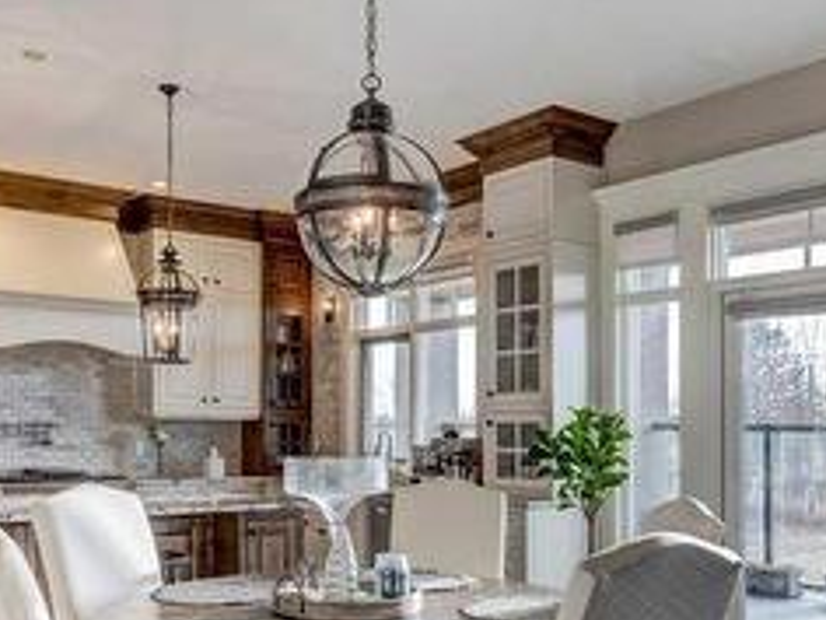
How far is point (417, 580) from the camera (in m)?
3.072
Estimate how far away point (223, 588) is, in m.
2.831
